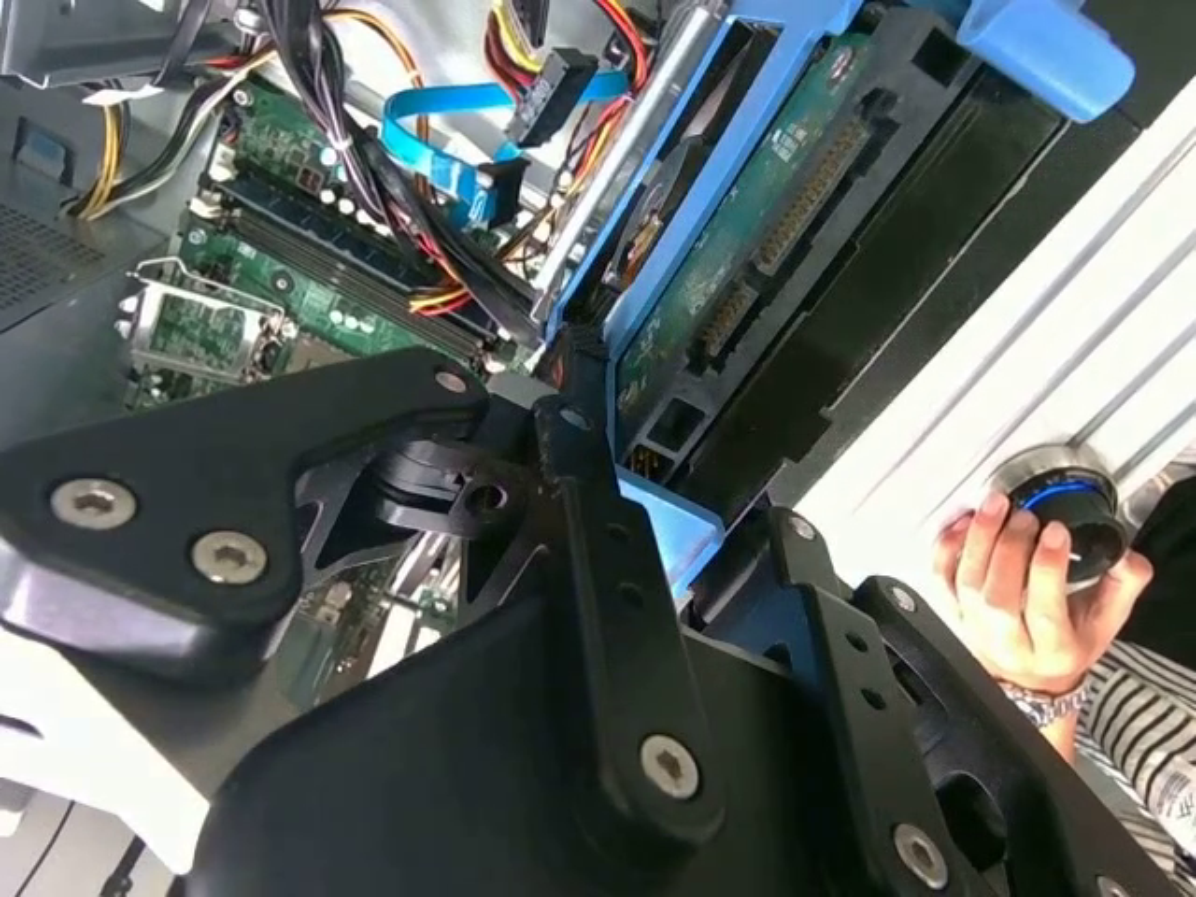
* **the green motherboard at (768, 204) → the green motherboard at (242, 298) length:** 327 millimeters
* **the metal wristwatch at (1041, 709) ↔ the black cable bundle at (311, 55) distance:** 523 millimeters
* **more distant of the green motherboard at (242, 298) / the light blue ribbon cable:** the green motherboard
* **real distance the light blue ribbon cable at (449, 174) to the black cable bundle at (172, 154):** 226 millimeters
